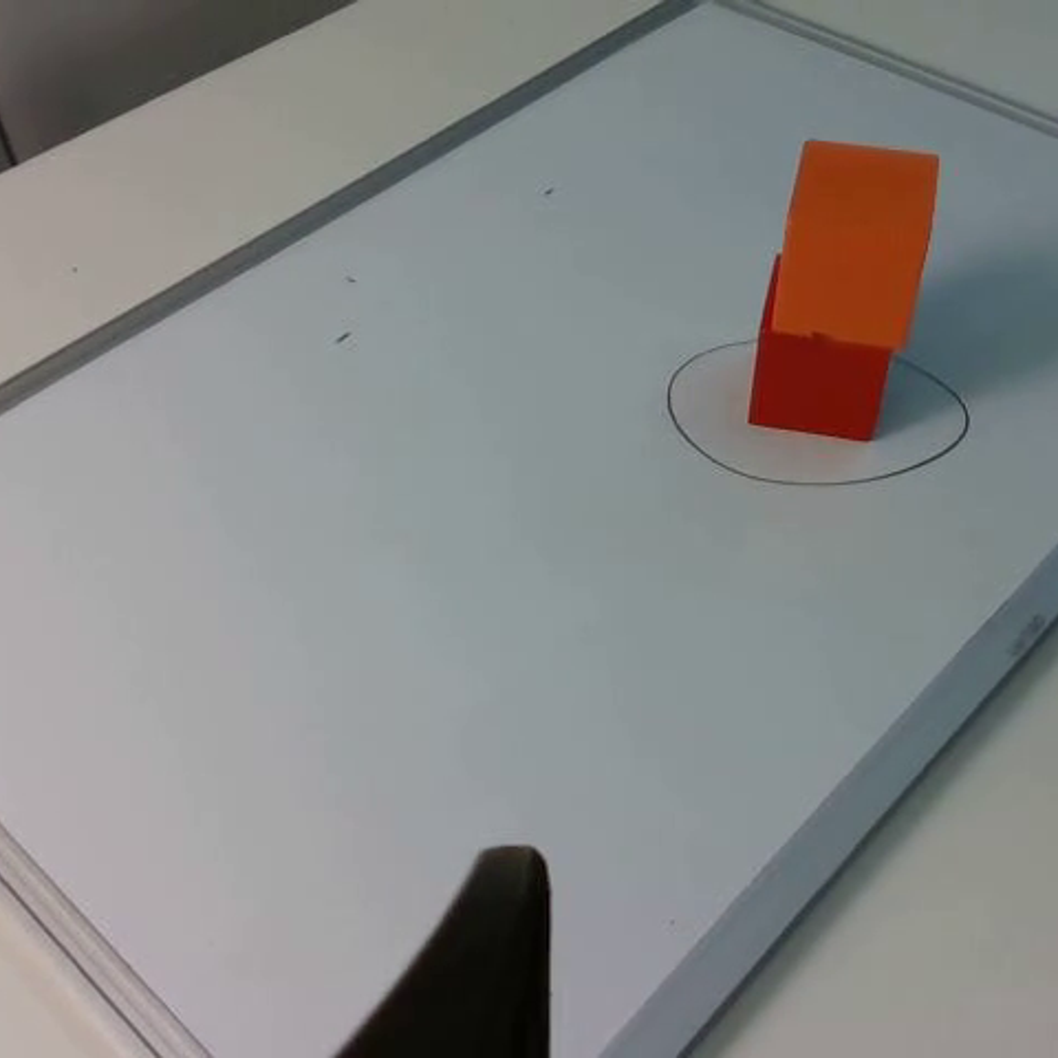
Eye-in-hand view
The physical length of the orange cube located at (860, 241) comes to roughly 4.3 inches.
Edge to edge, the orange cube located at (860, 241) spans 2.0 inches.
